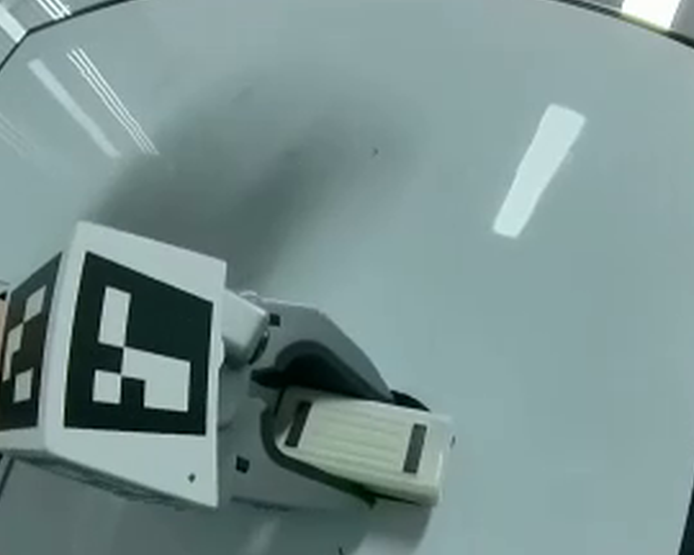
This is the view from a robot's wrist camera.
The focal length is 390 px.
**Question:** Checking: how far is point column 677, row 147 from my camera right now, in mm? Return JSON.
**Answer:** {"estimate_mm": 300}

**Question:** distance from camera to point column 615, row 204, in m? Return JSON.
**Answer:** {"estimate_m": 0.286}

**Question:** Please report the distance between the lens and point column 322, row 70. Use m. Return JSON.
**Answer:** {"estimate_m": 0.411}

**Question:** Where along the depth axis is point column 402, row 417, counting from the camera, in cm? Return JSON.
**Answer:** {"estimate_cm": 21.0}

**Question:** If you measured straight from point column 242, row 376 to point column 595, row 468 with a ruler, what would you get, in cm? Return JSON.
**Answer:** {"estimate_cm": 23.3}

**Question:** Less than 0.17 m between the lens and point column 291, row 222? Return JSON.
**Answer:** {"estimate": false}

